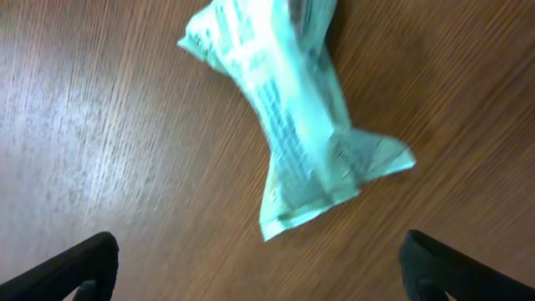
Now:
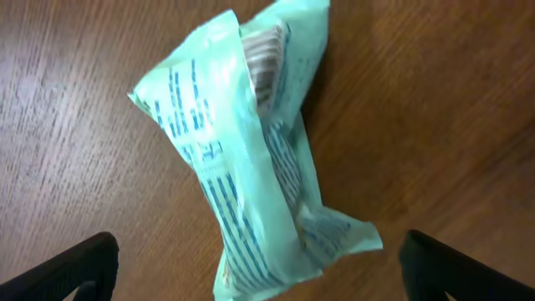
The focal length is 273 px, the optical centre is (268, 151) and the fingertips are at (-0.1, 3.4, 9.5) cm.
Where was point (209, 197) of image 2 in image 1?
[256, 103]
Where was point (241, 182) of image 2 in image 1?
[283, 83]
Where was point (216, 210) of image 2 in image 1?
[263, 114]
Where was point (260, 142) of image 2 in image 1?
[296, 51]
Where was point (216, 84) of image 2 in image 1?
[256, 4]
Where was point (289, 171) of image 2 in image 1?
[322, 85]
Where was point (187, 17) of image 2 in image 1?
out of view
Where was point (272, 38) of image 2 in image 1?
out of view
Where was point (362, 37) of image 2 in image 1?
out of view
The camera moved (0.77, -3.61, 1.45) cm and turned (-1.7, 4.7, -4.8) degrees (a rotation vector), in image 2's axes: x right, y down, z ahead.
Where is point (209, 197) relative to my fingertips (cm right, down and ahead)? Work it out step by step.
Match in image 1: (256, 103)
Lens distortion: small
Corrected for the turn = (256, 103) rotated by (1.7, -4.7, 4.8) degrees = (238, 92)
Disparity in y = 92 - 197 = -105 px
Pixels from centre = 92 - 151 = -59 px
Depth = (focal length * move down - pixels from centre * move ahead) / disparity = (273 * (-3.61) - (-59) * 1.45) / (-105) = (-985.53 - (-85.55)) / (-105) = -899.98 / (-105) = 8.6 cm
Right of the camera = (x - centre x) * depth / focal length = (209 - 268) * 8.6 / 273 = -1.9 cm
Down from the camera = (y - centre y) * depth / focal length = (197 - 151) * 8.6 / 273 = 1.4 cm
Offset = (right, down, depth) - fingertips = (-1.9, 1.4, 8.6) - (-0.1, 3.4, 9.5) = (-1.8, -2.0, -0.9) cm
If I closed now, would that point be between the fingertips? no
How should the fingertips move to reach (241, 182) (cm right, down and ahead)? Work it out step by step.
Match in image 1: (283, 83)
Lens distortion: small
Corrected for the turn = (283, 83) rotated by (1.7, -4.7, 4.8) degrees = (267, 75)
Disparity in y = 75 - 182 = -107 px
Pixels from centre = 75 - 151 = -76 px
Depth = (focal length * move down - pixels from centre * move ahead) / disparity = (273 * (-3.61) - (-76) * 1.45) / (-107) = (-985.53 - (-110.2)) / (-107) = -875.33 / (-107) = 8.2 cm
Right of the camera = (x - centre x) * depth / focal length = (241 - 268) * 8.2 / 273 = -0.8 cm
Down from the camera = (y - centre y) * depth / focal length = (182 - 151) * 8.2 / 273 = 0.9 cm
Offset = (right, down, depth) - fingertips = (-0.8, 0.9, 8.2) - (-0.1, 3.4, 9.5) = (-0.7, -2.5, -1.3) cm
If I closed now, would that point be between the fingertips? no
